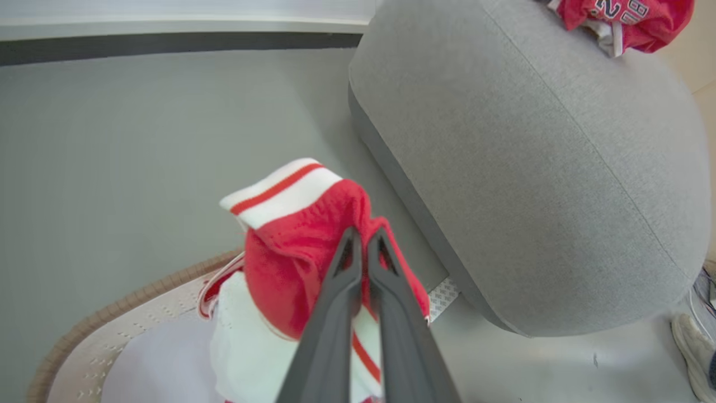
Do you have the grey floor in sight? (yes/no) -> yes
